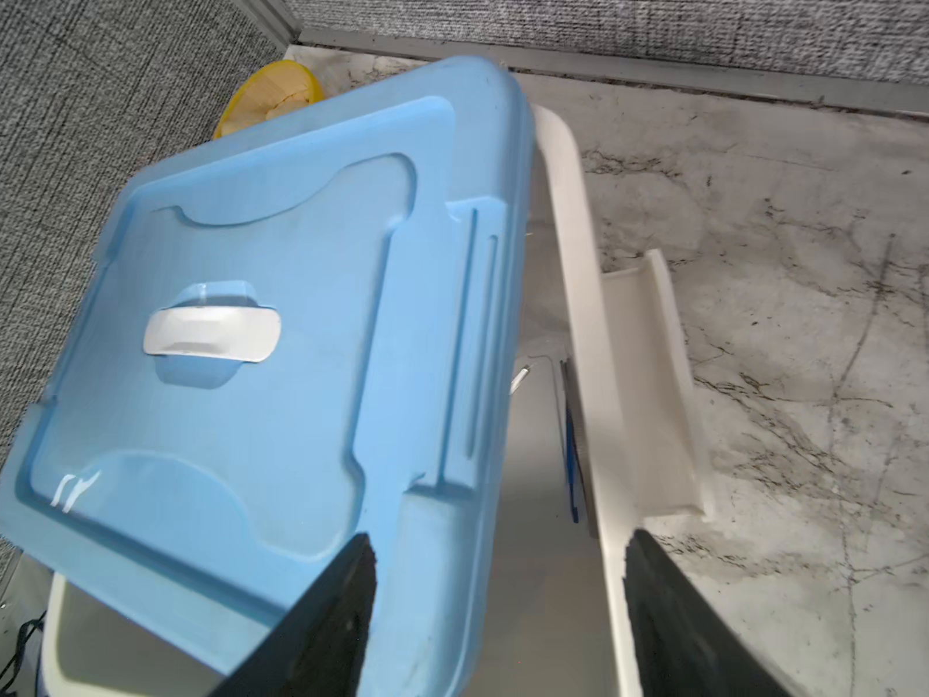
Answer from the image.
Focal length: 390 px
lateral correction for the blue lid (m; positive means left) = 0.13
remaining stroke from fingertips to the blue lid (m) = 0.07
